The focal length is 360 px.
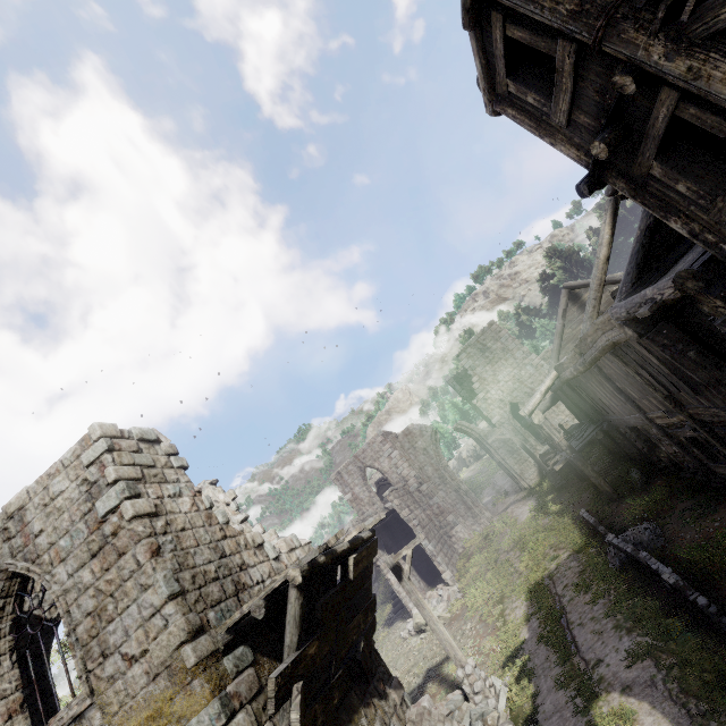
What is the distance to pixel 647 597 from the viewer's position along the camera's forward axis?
9.20 metres

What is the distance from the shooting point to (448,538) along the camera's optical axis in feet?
88.3

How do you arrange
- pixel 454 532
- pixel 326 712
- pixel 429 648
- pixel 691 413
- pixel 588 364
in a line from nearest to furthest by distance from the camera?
pixel 326 712, pixel 691 413, pixel 588 364, pixel 429 648, pixel 454 532

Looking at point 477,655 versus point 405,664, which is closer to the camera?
point 477,655

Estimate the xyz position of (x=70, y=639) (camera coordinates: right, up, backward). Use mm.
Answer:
(-5347, -5056, -6645)

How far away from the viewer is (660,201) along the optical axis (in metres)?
5.61

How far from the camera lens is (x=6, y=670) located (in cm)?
700

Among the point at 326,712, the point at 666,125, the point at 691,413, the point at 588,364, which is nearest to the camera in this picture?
the point at 666,125

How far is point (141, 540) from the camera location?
684cm

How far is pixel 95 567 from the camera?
274 inches

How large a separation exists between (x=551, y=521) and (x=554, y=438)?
4610 millimetres

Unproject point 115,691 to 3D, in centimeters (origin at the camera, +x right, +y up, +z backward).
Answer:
(-421, -558, -616)

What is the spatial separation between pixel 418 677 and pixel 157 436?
15251 millimetres

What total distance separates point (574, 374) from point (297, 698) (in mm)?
13918

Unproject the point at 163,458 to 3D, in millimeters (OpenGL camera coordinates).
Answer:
(-4927, -2372, -8984)

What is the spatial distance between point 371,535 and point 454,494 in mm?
19134

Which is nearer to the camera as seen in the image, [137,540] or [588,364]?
[137,540]

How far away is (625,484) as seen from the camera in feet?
52.0

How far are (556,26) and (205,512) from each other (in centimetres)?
1099

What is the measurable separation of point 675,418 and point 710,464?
5.56 feet

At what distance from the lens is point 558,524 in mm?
17438

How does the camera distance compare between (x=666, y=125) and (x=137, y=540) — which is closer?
(x=666, y=125)

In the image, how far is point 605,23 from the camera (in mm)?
4227
